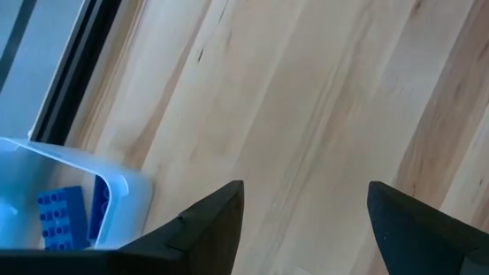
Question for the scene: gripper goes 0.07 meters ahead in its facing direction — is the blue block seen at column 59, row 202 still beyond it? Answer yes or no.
yes
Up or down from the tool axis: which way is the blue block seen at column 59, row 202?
down
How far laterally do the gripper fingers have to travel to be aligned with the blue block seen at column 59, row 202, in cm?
23.2 to the left
